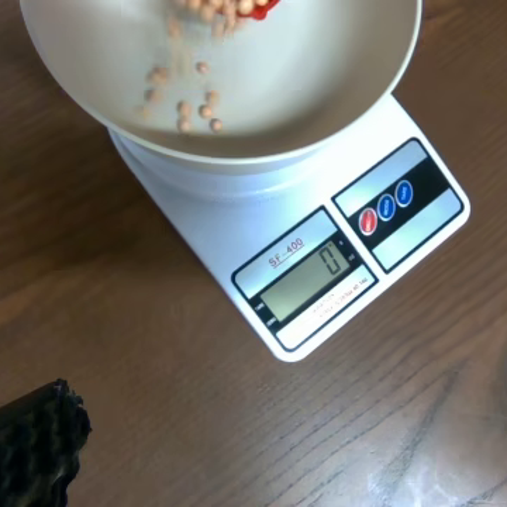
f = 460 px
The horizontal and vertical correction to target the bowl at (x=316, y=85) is 7 mm to the right and 45 mm up.
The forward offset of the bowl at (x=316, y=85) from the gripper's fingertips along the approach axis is 198 mm.
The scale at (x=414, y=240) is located 196 mm from the end effector's fingertips.
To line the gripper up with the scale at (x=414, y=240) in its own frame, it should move 66 mm to the right and 41 mm down.
